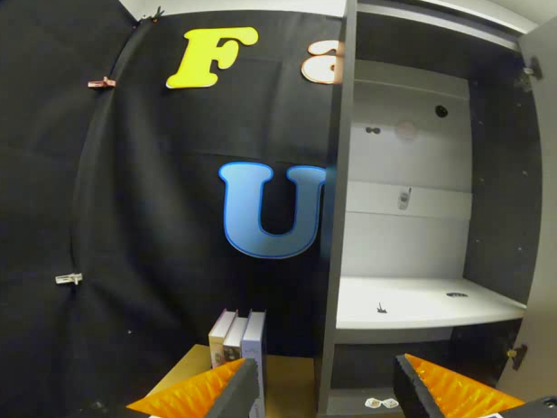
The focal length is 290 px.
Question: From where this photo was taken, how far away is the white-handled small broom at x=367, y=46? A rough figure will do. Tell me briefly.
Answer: I'd need a view that shows the white-handled small broom, and this one doesn't.

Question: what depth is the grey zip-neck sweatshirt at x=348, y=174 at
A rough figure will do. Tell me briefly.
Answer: I don't see any grey zip-neck sweatshirt in this image.

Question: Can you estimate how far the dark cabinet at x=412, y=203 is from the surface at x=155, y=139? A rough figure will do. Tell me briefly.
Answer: Close to 76 cm.

